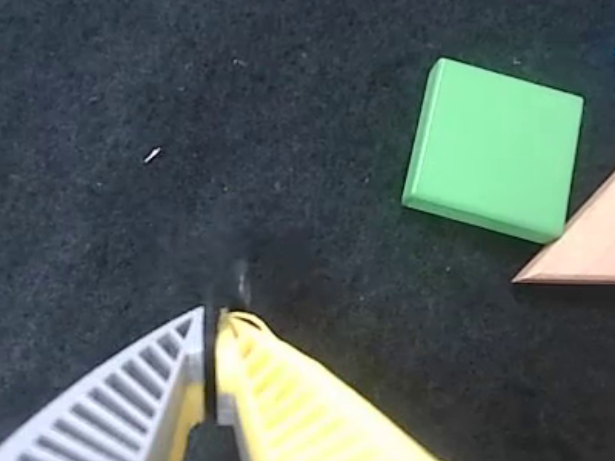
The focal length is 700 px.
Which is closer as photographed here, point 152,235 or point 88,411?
point 88,411

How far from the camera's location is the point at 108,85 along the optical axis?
161 mm

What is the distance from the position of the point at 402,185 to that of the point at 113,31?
0.255 ft

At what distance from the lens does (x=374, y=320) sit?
15.6 centimetres

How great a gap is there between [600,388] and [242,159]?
0.307ft

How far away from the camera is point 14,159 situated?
154mm

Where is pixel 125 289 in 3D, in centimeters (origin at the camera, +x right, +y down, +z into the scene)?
(-4.0, 1.3, 15.1)

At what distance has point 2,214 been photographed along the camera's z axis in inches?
5.95

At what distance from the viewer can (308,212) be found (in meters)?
0.160

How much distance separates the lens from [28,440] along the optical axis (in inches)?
3.67

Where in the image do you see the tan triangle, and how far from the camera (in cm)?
(612, 232), 16.1 cm

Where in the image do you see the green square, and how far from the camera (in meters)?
(495,148), 0.159 meters

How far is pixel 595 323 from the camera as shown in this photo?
163mm

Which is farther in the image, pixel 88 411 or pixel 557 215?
pixel 557 215

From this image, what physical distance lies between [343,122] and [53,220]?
0.071m

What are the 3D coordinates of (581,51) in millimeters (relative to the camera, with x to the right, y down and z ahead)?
(66, -44, 177)

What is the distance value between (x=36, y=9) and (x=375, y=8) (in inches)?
3.24

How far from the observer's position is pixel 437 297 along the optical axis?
159mm
